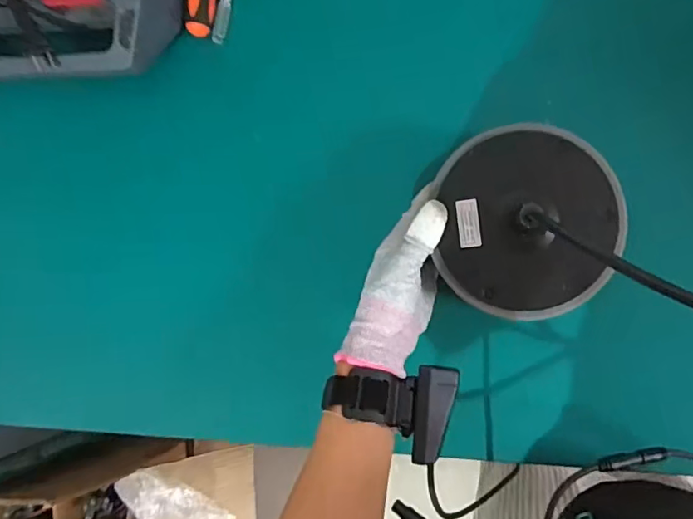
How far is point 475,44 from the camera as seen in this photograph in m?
0.61

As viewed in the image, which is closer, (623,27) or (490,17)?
(623,27)

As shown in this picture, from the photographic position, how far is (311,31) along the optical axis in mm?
603

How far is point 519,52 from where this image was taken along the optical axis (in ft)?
1.96

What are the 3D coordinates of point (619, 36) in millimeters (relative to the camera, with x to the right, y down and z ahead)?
(301, -244, 536)

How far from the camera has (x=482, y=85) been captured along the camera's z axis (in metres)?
0.62

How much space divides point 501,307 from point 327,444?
15.5 centimetres

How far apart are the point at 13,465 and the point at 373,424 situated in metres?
0.72

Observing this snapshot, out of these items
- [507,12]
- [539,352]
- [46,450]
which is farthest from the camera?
[46,450]

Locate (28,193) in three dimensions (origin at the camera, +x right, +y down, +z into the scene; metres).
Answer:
(-0.311, -0.067, 0.570)

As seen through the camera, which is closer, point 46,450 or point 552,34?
point 552,34

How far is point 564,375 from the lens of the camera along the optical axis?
1.520 ft

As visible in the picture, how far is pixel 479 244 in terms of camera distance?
1.267 feet

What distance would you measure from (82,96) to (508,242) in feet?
1.51

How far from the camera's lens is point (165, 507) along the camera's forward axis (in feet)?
3.09

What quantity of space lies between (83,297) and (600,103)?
59.0cm

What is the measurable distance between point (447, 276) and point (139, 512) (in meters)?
0.78

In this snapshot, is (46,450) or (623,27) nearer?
(623,27)

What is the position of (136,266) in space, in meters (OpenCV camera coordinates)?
(-0.220, 0.006, 0.604)

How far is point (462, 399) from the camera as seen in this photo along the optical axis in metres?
0.47

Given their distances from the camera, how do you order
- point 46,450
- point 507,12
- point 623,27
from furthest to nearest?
point 46,450 > point 507,12 > point 623,27

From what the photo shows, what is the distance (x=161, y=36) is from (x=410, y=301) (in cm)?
34.9

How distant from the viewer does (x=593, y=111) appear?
56.5 cm
